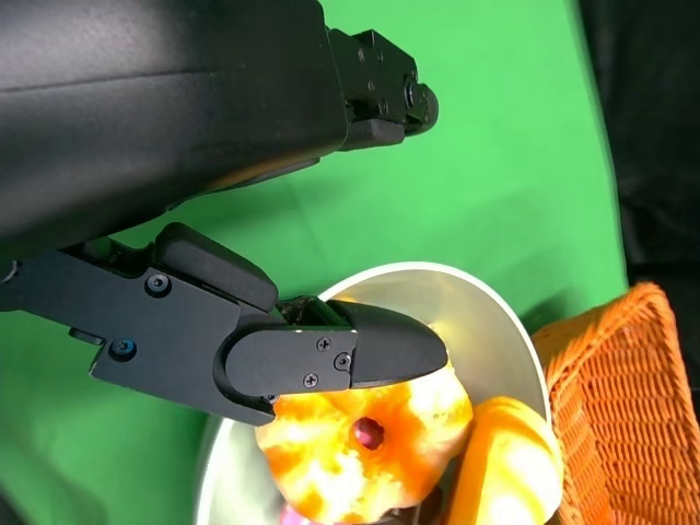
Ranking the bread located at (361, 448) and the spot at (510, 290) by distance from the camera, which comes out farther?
spot at (510, 290)
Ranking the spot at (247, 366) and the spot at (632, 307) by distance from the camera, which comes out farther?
spot at (632, 307)
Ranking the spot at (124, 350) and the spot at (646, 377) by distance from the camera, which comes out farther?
spot at (646, 377)
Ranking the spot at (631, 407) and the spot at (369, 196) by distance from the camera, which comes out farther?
spot at (631, 407)
